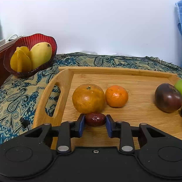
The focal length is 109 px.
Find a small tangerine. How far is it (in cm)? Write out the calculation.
Location: (116, 96)
Edges: (116, 85), (116, 107)
Size in pixels = 107 - 85 = 22 px
Physical size ≈ 3.9 cm
Depth = focal length · physical size / size in pixels = 109 · 3.9 / 22 = 19.3 cm
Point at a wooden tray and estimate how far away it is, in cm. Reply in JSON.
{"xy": [133, 74], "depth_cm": 29.2}
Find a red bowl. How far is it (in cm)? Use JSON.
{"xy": [27, 41], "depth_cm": 37.3}
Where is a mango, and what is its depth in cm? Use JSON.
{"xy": [41, 53], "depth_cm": 29.1}
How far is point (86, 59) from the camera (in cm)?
36.4
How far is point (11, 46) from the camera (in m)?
0.32
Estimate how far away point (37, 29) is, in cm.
45.4
